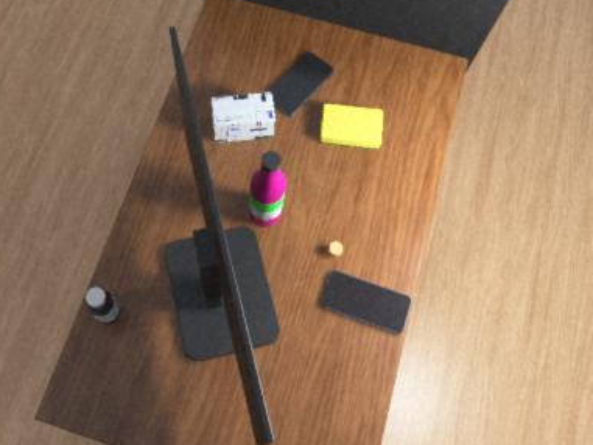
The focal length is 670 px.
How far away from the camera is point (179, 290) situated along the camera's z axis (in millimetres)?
1170

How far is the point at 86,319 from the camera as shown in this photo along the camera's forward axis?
1147mm

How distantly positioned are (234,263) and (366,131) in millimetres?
360

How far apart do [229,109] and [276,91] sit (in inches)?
5.33

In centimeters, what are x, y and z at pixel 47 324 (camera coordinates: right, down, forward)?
(-70.0, 28.7, 183.1)

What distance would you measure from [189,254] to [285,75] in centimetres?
41.8

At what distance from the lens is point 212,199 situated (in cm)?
79.9

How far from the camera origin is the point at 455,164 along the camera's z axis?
2111 mm

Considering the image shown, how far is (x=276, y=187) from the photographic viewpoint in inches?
42.81

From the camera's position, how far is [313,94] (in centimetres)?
133.5

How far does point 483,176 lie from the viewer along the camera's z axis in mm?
2104

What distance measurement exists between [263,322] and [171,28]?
532 mm

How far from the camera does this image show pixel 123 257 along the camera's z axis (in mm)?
1191

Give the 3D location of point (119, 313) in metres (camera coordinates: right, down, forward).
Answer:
(-0.309, 0.158, 1.143)

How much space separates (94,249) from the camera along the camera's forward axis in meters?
1.916

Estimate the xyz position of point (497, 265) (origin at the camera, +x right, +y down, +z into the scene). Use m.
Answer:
(0.577, 0.123, 2.011)
